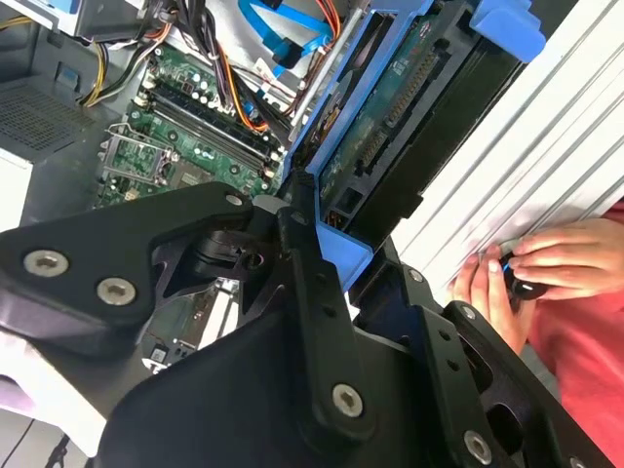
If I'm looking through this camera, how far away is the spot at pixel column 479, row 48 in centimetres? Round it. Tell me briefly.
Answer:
10 centimeters.
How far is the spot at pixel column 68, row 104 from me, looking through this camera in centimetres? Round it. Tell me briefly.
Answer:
Its depth is about 38 centimeters.
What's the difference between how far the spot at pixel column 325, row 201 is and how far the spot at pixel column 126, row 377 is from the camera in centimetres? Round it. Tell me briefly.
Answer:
By about 7 centimeters.
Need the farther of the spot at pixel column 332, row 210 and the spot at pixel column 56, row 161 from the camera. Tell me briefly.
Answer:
The spot at pixel column 56, row 161 lies farther out.
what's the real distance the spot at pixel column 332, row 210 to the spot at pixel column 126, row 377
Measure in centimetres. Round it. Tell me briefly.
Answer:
roughly 8 centimeters
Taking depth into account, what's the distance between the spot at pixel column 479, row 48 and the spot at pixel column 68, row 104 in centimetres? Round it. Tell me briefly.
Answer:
Estimated: 41 centimeters.
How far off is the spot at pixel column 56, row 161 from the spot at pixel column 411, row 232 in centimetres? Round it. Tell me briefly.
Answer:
About 39 centimeters apart.
